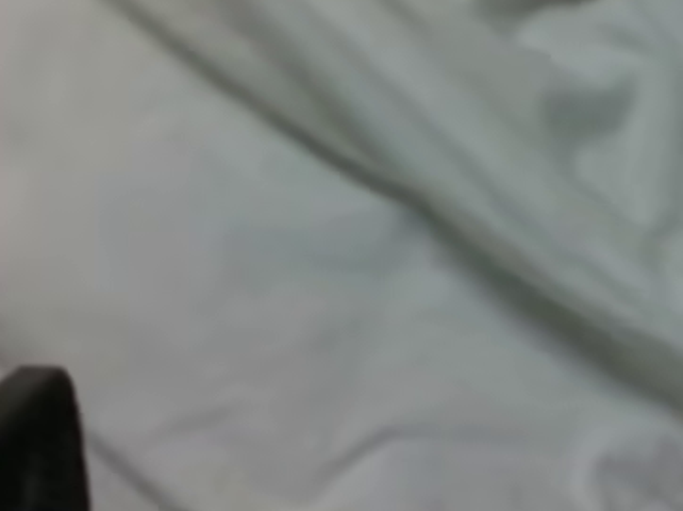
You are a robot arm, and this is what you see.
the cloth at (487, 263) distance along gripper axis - 22.3cm.
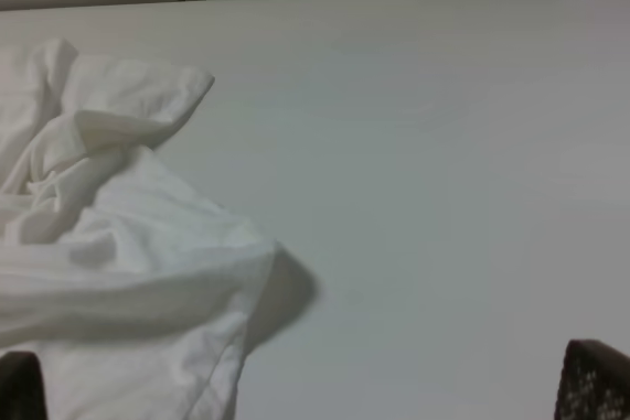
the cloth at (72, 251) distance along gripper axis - 30.3cm.
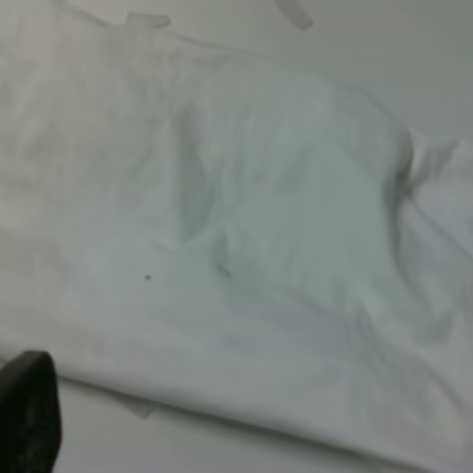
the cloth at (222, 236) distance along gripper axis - 25.6cm.
